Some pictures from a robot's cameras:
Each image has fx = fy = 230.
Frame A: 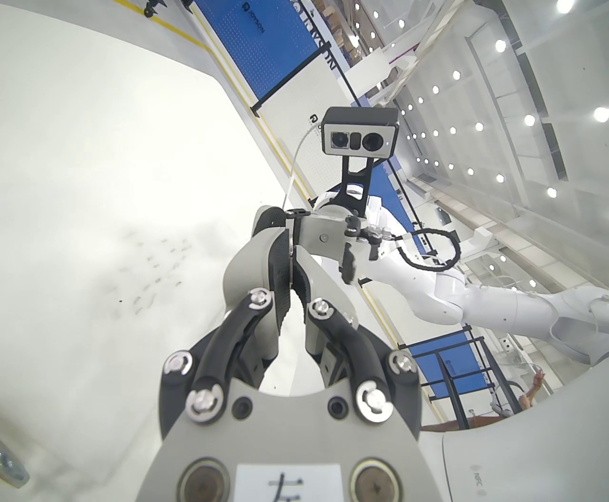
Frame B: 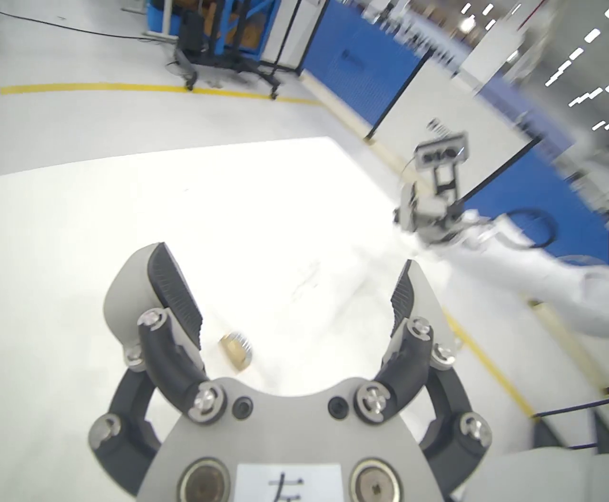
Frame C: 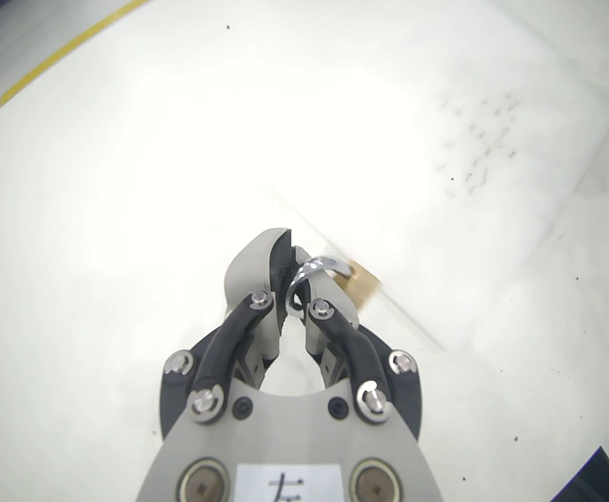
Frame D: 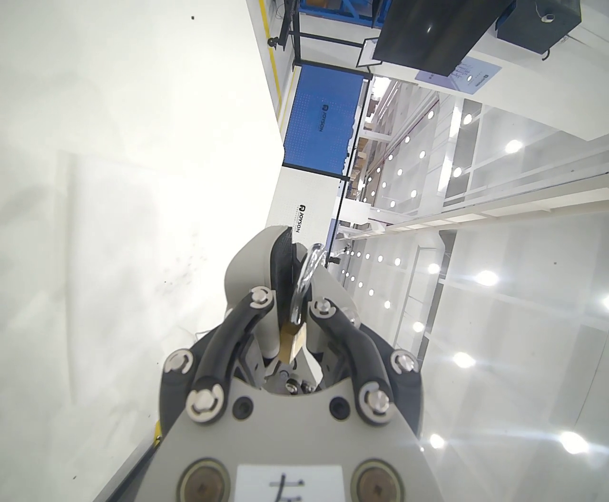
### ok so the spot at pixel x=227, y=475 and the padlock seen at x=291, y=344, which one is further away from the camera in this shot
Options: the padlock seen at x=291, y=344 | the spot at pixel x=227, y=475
the padlock seen at x=291, y=344

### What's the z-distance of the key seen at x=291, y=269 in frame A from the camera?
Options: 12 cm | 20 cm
12 cm

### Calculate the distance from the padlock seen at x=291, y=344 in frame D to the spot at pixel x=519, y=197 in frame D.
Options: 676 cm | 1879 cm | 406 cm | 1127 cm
406 cm

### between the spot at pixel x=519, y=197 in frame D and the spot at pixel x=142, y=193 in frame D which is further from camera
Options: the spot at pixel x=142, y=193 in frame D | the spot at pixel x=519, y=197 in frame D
the spot at pixel x=519, y=197 in frame D

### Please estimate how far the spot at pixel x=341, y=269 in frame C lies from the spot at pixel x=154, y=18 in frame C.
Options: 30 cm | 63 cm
30 cm

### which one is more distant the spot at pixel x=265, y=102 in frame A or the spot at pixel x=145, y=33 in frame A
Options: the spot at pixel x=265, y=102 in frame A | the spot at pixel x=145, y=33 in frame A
the spot at pixel x=265, y=102 in frame A

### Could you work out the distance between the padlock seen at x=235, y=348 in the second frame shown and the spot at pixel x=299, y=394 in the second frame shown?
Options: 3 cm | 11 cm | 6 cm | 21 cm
11 cm

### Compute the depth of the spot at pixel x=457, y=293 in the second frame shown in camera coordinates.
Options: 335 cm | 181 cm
181 cm

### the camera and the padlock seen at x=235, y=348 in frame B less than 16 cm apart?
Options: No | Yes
No

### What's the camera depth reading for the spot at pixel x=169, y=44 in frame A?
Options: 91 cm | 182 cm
182 cm

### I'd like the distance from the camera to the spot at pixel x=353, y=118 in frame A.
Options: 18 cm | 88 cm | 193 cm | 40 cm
18 cm

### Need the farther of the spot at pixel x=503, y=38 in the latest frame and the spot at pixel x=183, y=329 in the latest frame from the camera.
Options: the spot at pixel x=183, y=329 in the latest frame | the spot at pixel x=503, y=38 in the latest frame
the spot at pixel x=503, y=38 in the latest frame

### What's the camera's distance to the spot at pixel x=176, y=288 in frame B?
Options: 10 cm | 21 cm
10 cm

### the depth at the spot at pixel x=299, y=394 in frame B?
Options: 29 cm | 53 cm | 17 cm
29 cm

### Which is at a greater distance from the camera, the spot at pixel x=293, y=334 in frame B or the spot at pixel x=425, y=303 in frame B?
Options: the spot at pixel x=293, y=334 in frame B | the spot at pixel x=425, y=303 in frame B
the spot at pixel x=293, y=334 in frame B

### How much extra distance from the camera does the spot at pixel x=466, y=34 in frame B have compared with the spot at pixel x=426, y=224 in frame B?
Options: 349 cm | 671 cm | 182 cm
182 cm

